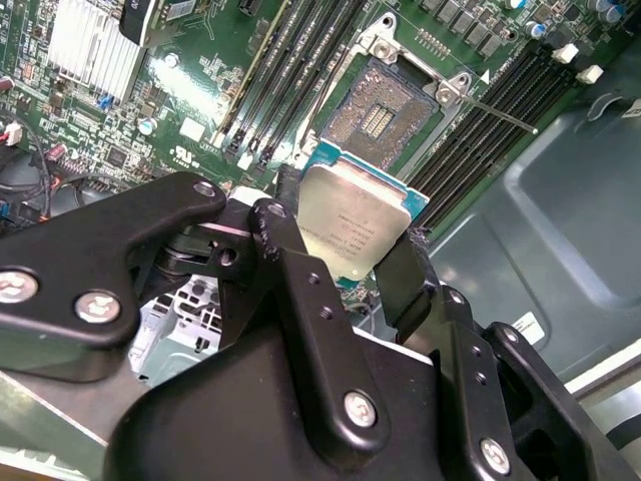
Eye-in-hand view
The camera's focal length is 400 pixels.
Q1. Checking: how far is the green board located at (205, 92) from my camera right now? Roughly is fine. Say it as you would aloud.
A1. Two hundred thirty-nine millimetres

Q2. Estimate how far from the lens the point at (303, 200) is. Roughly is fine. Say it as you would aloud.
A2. One hundred forty-one millimetres

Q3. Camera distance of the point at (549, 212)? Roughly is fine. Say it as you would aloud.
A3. Two hundred nineteen millimetres

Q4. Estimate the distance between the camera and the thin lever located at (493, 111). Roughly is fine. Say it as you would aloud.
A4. Two hundred thirty-eight millimetres

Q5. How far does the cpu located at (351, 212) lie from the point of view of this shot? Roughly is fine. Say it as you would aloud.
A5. One hundred forty-three millimetres

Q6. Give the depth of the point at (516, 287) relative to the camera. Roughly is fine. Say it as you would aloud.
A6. Two hundred eleven millimetres

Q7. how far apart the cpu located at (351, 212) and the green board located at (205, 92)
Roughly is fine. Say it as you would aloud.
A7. One hundred forty-eight millimetres

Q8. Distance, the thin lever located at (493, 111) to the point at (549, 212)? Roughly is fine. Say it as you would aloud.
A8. Sixty-nine millimetres

